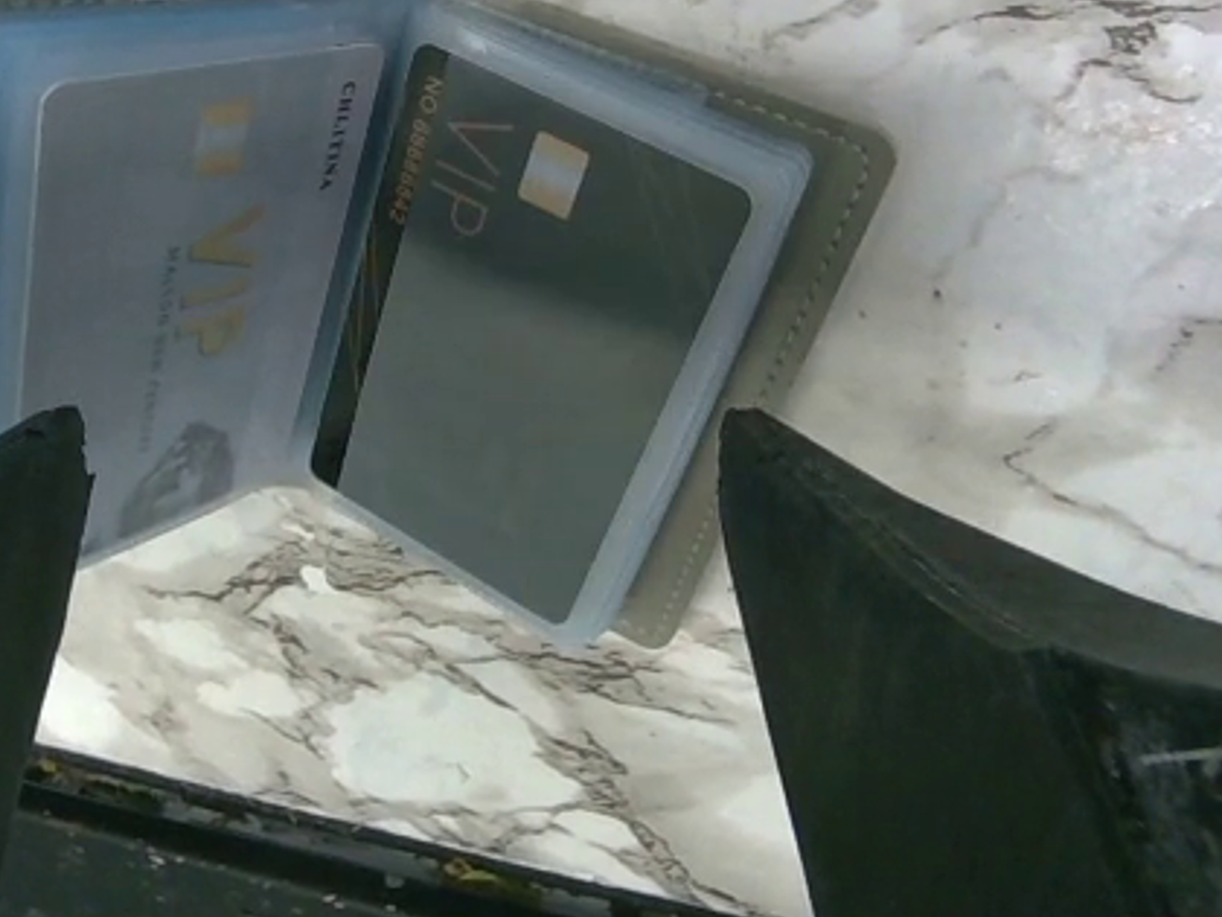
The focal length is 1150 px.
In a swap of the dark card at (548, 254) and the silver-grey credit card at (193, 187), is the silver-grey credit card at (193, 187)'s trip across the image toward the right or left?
right
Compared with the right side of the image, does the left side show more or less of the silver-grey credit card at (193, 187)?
more
